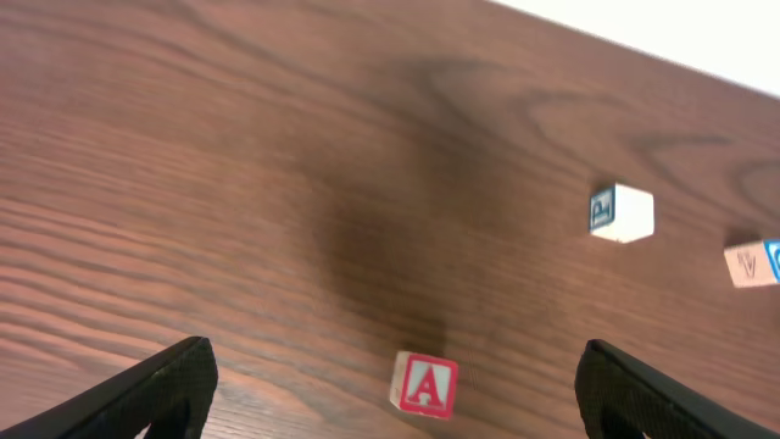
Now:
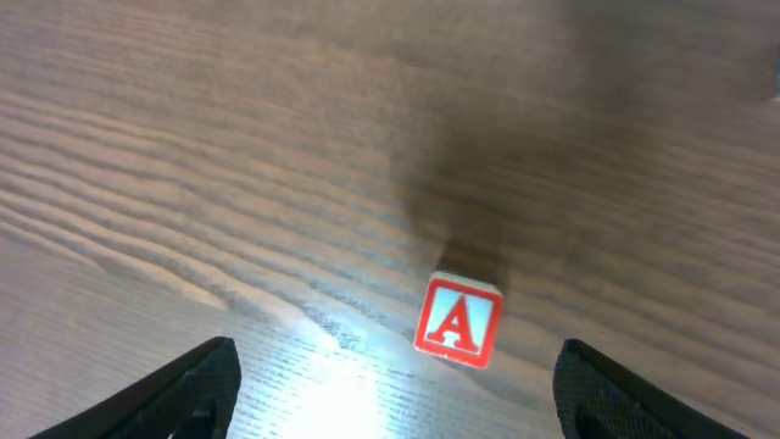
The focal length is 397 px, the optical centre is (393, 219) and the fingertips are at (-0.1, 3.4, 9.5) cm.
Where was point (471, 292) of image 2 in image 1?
[435, 362]
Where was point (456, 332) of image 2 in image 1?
[428, 393]
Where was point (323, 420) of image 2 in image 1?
out of view
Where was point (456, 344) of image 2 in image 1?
[428, 402]
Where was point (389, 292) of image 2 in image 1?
[365, 371]
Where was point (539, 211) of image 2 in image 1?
[467, 304]
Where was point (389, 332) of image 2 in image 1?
[367, 404]
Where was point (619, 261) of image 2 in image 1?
[520, 337]
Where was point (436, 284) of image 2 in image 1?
[411, 358]
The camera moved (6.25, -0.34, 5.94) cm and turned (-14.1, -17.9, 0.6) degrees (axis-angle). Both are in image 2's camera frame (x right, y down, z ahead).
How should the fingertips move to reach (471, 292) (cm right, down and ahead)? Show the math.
Same point in image 1: (435, 362)
Lens distortion: small
Corrected for the turn = (435, 362) rotated by (14.1, 17.9, -0.6) degrees = (564, 264)
Shift in x = 564 - 471 = 93 px
Pixels from centre = 564 - 393 = 171 px
Depth = (focal length * move right - pixels from centre * move ahead) / shift = (397 * 6.25 - 171 * 5.94) / 93 = (2481.25 - 1015.74) / 93 = 1465.51 / 93 = 15.8 cm
Right of the camera = (x - centre x) * depth / focal length = (471 - 393) * 15.8 / 397 = 3.1 cm
Down from the camera = (y - centre y) * depth / focal length = (292 - 219) * 15.8 / 397 = 2.9 cm
From the fingertips = (right, down, depth) - fingertips = (3.1, 2.9, 15.8) - (-0.1, 3.4, 9.5) = (3.2, -0.5, 6.3) cm
Would the fingertips close on that exact spot? no
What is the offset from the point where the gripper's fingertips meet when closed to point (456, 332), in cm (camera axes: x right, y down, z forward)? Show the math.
Same point in image 1: (428, 393)
Lens distortion: small
Corrected for the turn = (428, 393) rotated by (14.1, 17.9, -0.6) degrees = (555, 293)
Shift in x = 555 - 456 = 99 px
Pixels from centre = 555 - 393 = 162 px
Depth = (focal length * move right - pixels from centre * move ahead) / shift = (397 * 6.25 - 162 * 5.94) / 99 = (2481.25 - 962.28) / 99 = 1518.97 / 99 = 15.3 cm
Right of the camera = (x - centre x) * depth / focal length = (456 - 393) * 15.3 / 397 = 2.4 cm
Down from the camera = (y - centre y) * depth / focal length = (332 - 219) * 15.3 / 397 = 4.4 cm
From the fingertips = (right, down, depth) - fingertips = (2.4, 4.4, 15.3) - (-0.1, 3.4, 9.5) = (2.5, 1.0, 5.8) cm
Would the fingertips close on that exact spot? no
